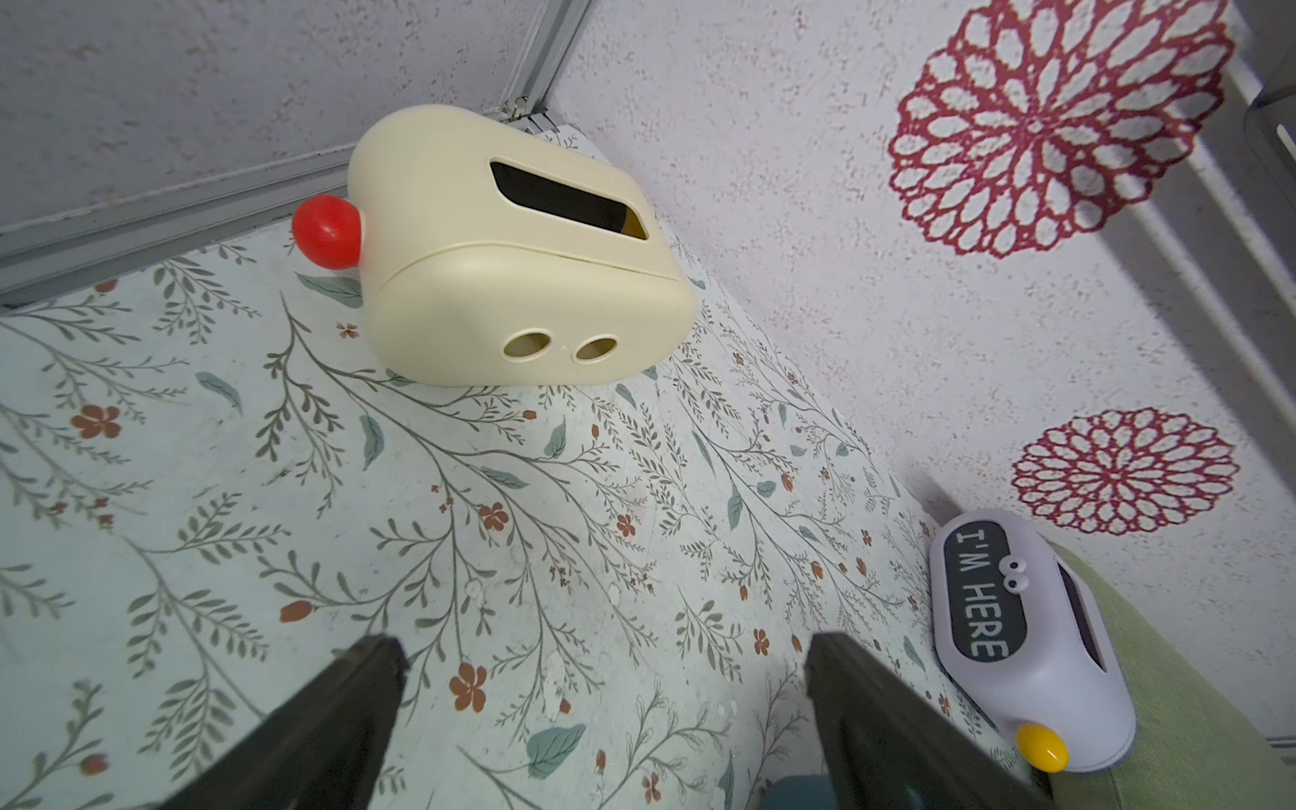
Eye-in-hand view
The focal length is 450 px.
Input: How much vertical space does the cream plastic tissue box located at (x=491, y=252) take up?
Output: It's 10.2 centimeters tall.
